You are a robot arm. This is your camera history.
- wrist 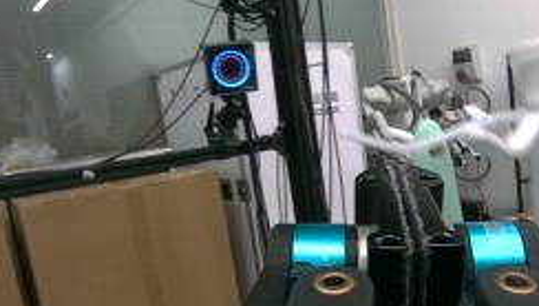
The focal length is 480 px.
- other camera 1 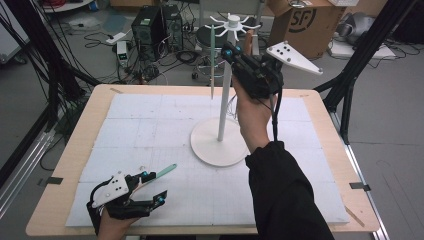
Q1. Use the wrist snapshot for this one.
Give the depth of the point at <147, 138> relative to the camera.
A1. 2.74 metres.

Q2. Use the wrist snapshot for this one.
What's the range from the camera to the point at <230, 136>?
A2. 1.37 metres.

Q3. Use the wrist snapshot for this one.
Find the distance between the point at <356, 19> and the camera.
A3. 3.47 metres.

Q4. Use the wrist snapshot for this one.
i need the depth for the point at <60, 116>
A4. 2.66 metres.

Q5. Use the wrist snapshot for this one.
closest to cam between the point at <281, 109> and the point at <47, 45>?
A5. The point at <281, 109>.

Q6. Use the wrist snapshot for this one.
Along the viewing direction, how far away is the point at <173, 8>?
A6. 2.98 metres.

